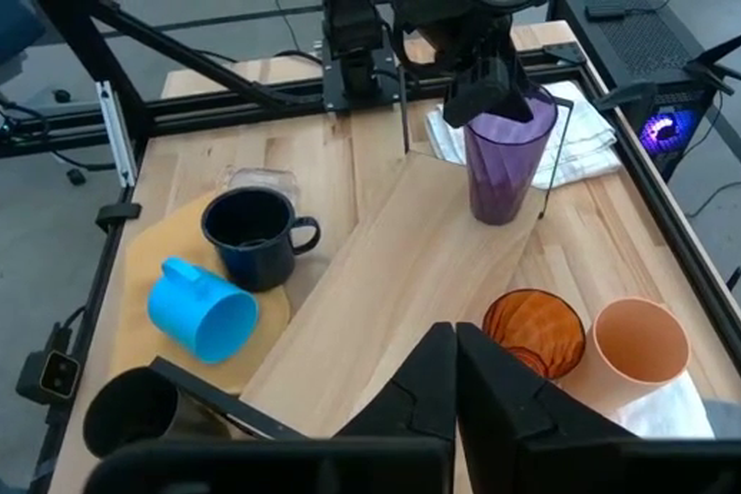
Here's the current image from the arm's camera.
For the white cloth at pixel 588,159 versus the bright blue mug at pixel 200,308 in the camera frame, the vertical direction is up.
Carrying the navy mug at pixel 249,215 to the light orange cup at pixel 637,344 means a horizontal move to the right in the frame.
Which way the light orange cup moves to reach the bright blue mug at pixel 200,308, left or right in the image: left.
